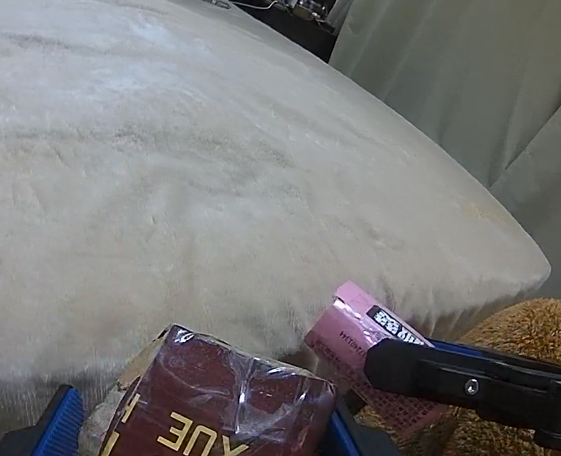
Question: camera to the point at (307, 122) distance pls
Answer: 54.8 centimetres

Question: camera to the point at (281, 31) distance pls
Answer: 204.2 centimetres

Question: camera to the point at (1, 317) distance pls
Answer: 15.4 centimetres

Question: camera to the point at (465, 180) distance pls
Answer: 84.2 centimetres

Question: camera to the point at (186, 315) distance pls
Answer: 21.6 centimetres

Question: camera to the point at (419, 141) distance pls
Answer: 89.7 centimetres

